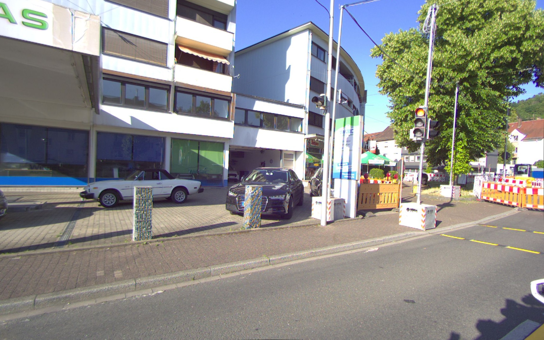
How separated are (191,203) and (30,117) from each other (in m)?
9.60

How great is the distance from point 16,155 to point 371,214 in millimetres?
15735

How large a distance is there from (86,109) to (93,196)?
262 inches

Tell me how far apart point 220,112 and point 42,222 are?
13.4 m

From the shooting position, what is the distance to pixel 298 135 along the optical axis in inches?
839

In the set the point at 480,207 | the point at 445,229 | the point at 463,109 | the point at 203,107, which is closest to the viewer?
the point at 445,229

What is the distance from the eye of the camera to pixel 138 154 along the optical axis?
51.1 feet

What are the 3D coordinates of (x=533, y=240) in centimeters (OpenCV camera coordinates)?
(601, 153, 647)

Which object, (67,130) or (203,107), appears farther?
(203,107)

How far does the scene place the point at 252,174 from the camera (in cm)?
1015

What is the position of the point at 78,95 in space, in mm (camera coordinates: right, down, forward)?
(-7995, -3018, 11396)

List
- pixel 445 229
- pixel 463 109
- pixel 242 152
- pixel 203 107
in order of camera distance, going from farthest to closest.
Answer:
pixel 242 152, pixel 203 107, pixel 463 109, pixel 445 229

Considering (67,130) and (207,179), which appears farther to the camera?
(207,179)

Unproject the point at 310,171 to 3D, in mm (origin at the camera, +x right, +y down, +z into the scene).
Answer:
(3022, -65, 22848)

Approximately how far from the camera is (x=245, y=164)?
26.1m

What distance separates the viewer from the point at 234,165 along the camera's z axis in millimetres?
27246

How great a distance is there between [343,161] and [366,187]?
5.72 ft

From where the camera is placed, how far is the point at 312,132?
21.0m

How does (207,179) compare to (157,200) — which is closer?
(157,200)

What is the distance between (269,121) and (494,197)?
634 inches

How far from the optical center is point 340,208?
8351 mm

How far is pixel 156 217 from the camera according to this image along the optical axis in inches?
291

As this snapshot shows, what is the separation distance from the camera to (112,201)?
9.27m
